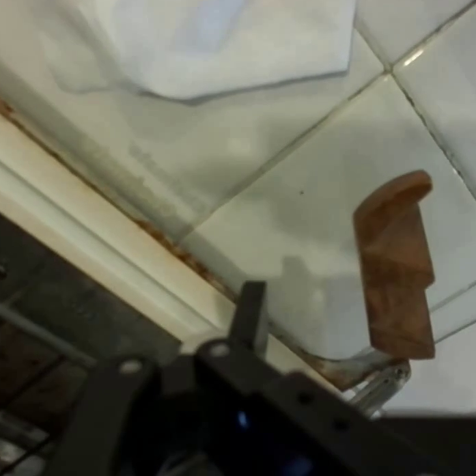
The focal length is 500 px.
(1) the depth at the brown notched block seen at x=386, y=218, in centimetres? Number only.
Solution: 15.8
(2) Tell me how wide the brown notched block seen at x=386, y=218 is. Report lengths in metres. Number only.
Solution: 0.025
